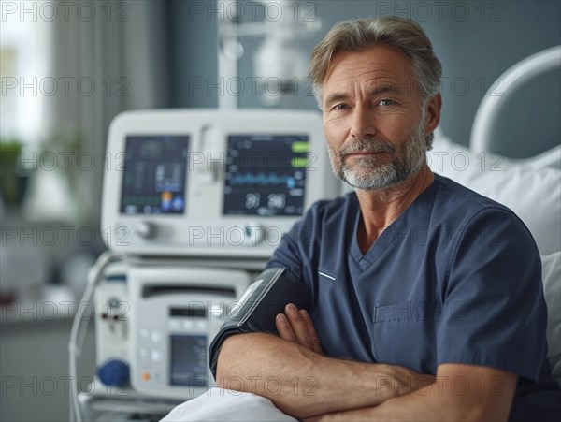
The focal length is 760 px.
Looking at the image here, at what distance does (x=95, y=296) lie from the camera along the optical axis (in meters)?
2.10

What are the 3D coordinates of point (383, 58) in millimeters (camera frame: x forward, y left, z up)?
(1424, -194, 286)

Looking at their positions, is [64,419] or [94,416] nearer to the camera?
[94,416]

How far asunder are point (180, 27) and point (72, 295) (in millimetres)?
1165

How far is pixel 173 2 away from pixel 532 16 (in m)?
1.58

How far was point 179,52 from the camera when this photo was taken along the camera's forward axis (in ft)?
10.3

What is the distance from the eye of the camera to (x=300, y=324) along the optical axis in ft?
4.68

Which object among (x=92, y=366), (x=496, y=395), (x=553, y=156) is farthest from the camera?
(x=92, y=366)

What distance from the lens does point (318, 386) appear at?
1.25m

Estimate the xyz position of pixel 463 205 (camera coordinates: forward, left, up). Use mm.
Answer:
(1340, -323, 10)

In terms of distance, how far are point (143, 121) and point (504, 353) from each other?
1.24m

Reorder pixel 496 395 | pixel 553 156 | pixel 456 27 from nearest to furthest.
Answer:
1. pixel 496 395
2. pixel 553 156
3. pixel 456 27

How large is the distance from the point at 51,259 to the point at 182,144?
1154mm

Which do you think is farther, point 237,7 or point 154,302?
point 237,7

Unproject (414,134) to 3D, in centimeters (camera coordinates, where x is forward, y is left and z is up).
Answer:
(143, -25, 15)

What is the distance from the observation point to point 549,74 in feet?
6.61

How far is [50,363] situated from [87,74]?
3.61ft

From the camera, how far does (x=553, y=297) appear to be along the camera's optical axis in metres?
1.41

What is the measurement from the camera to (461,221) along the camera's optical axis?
1.31 meters

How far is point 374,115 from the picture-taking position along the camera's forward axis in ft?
4.69

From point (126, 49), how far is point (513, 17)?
1.56 metres

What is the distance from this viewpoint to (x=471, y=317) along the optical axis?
118cm

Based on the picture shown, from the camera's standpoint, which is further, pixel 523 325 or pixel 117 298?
pixel 117 298
